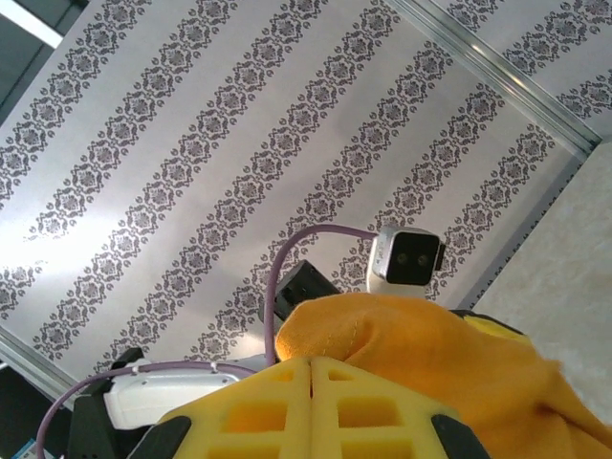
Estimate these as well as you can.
How far away does the surface at 377,59 sit from the point where this was shot (centimetres)? Number only.
=> 74.2
From the viewpoint of this shot, is the surface at 153,339 under 44 cm away?
=> No
What depth does the camera see the surface at 239,124 at (centimetres)? Number only.
=> 74.5
Can you tell how far the surface at 266,55 is from the camera (centimetres)? Number only.
=> 73.7
Is the separation between the surface at 475,119 and the camera under 200 cm?
=> Yes
distance camera the surface at 85,34
Answer in centimetres. Number only.
=> 72.4
What's the distance between the surface at 475,119 and the surface at 85,34 (centimetres)? Number only.
=> 78.7
For the log: distance between the surface at 518,106 and the surface at 153,339 (centimetres)? Number only.
=> 87.8
